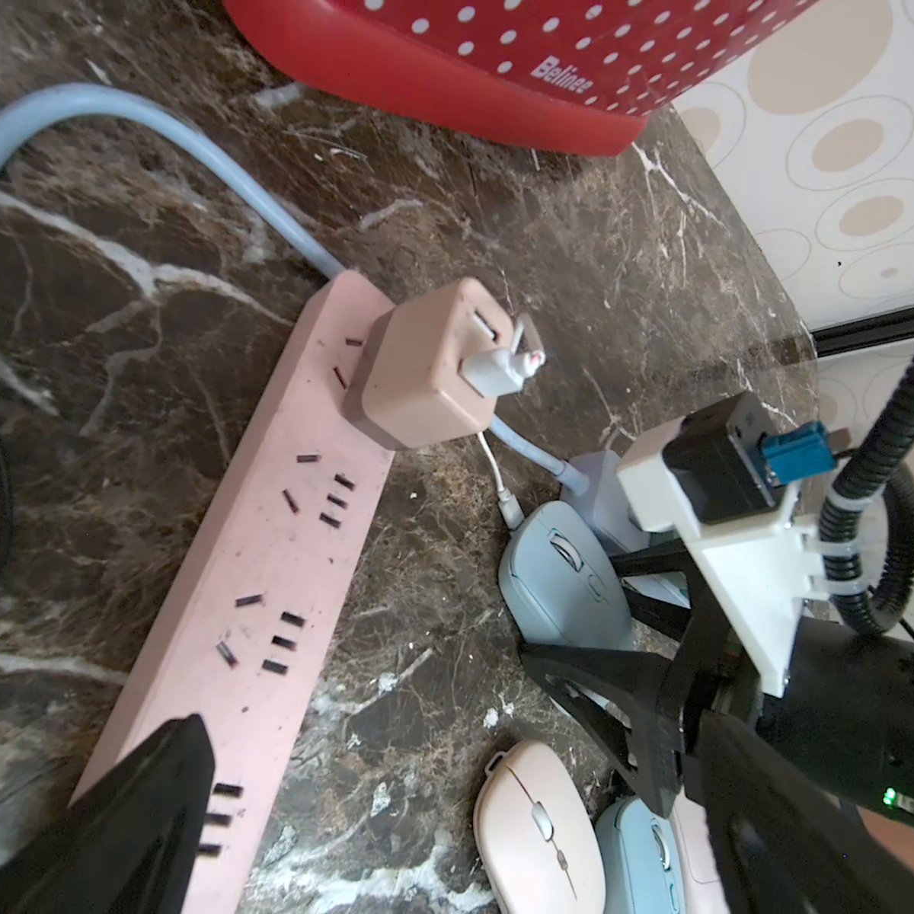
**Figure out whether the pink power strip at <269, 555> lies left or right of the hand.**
left

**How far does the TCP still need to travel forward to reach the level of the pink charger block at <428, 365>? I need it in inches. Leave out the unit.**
3.0

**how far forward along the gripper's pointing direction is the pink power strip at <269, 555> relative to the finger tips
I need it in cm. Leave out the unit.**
5.8

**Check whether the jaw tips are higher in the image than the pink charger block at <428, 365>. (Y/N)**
N

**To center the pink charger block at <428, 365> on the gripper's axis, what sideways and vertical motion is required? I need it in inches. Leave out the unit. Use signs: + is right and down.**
[-0.2, -1.8]

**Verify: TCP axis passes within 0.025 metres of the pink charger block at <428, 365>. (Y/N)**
N

